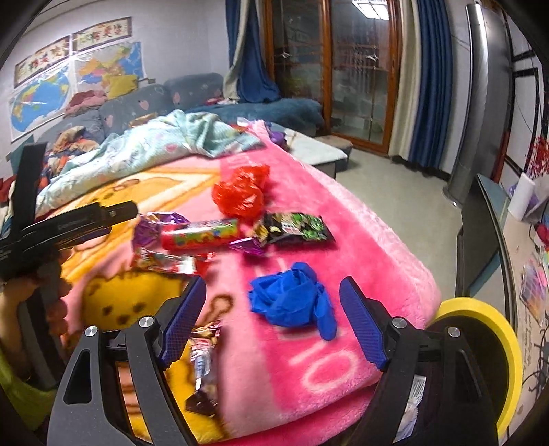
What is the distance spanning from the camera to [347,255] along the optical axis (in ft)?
0.71

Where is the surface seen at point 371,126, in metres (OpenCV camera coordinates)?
(1.101, -1.102, 1.974)

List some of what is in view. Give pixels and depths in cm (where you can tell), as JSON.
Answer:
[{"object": "red bag", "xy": [240, 194], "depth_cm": 25.3}, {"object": "crumpled blue glove", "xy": [292, 302], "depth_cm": 14.6}, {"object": "brown wrapper", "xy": [202, 364], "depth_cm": 12.1}, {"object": "dark TV stand", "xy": [480, 220]}, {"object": "yellow-rimmed trash bin", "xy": [494, 343]}]

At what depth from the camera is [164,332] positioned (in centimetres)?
6.9

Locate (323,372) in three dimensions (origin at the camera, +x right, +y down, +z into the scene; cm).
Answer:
(3.8, 11.0, 12.5)

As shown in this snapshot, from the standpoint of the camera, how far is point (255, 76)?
2.08 m

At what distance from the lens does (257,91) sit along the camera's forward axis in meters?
2.14

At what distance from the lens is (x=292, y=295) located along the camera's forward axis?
14.9 centimetres

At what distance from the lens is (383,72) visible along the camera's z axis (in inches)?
60.33

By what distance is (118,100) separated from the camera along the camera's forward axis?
5.327 feet

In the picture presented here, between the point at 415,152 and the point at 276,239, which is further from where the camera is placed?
the point at 415,152

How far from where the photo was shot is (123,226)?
0.901 feet

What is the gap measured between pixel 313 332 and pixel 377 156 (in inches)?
86.95

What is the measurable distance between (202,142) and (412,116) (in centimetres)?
180.0

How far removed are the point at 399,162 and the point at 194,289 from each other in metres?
2.28

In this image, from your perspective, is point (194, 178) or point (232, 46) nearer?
point (194, 178)

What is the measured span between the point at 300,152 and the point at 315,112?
1.48 metres

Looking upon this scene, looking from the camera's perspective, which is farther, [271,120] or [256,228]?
[271,120]
